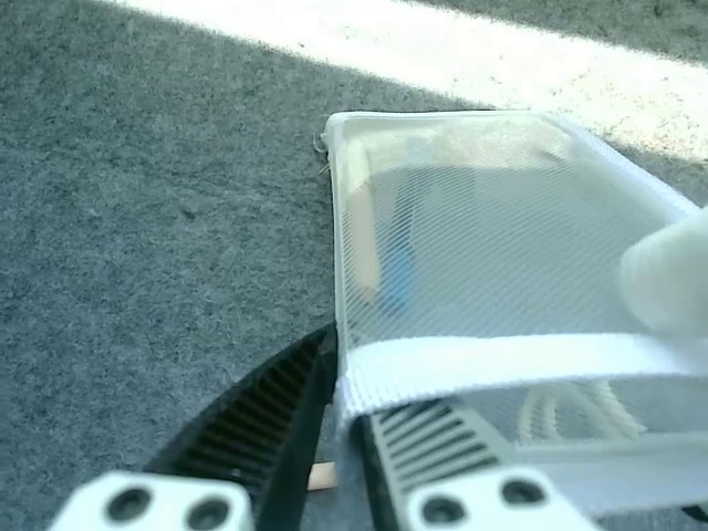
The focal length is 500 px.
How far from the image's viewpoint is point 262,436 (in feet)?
0.314

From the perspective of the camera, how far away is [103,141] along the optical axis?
0.280 meters

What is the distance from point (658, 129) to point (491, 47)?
0.105 meters

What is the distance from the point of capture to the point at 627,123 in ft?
0.925

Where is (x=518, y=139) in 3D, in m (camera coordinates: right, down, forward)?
(0.087, -0.065, 0.262)

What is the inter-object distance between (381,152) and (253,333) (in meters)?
0.118

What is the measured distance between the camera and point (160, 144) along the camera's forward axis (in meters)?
0.280

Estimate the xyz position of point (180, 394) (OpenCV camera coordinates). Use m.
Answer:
(-0.091, 0.069, 0.267)

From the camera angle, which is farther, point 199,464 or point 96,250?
point 96,250

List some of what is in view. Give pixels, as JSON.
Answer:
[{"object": "mesh pouch", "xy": [487, 254]}]

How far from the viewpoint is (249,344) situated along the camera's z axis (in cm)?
26.9

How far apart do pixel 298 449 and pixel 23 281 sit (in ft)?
0.792

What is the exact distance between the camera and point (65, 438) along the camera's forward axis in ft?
0.867

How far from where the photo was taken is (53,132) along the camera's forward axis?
28.1cm

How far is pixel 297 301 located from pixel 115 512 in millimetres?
199

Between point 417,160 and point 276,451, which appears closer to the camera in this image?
point 276,451

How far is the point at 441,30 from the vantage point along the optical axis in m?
0.287
